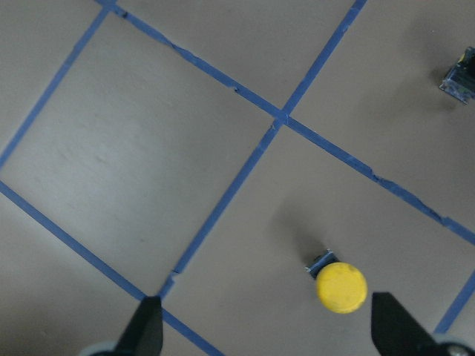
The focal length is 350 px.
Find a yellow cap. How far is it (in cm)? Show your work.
Pixel: (342, 287)
Edges: (316, 288), (367, 288)
Span in pixels = 367 - 316 = 51 px
Physical span: about 4.0 cm
Depth = focal length * physical span / span in pixels = 350 * 4.0 / 51 = 27.5 cm
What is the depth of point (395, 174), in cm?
34.5
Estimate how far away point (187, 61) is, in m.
0.381
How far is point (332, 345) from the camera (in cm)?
34.0
